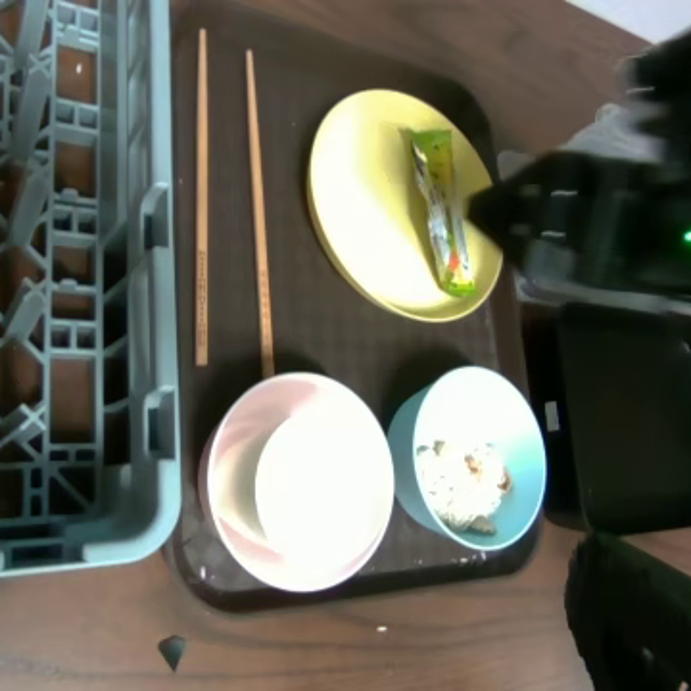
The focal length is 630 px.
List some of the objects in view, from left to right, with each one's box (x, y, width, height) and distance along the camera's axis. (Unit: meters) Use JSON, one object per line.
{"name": "dark brown placemat", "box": [167, 2, 370, 610], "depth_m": 0.432}
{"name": "pink bowl", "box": [198, 372, 195, 219], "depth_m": 0.365}
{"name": "yellow plate", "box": [307, 90, 196, 232], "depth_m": 0.472}
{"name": "light blue cup", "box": [388, 367, 159, 184], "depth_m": 0.453}

